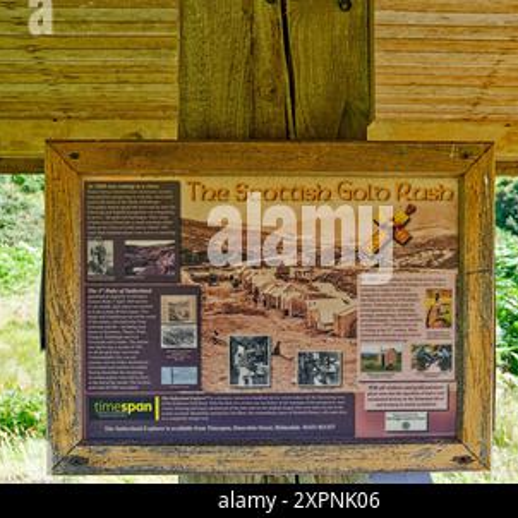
Give your best guess for how wide the wooden sign frame is. About 0.70 m
